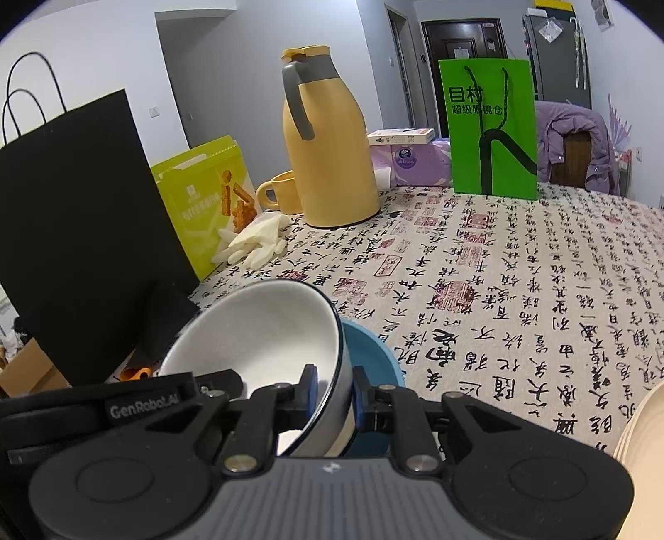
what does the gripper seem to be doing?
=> picking up or placing a bowl
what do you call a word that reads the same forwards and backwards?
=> it's called a palindrome.
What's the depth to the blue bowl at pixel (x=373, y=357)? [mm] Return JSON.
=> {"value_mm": 185}
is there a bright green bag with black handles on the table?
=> yes, there's a bright green bag with black handles on the table.
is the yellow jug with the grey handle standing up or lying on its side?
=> standing upright
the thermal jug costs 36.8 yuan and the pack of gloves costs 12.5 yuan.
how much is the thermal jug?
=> 36.8 yuan
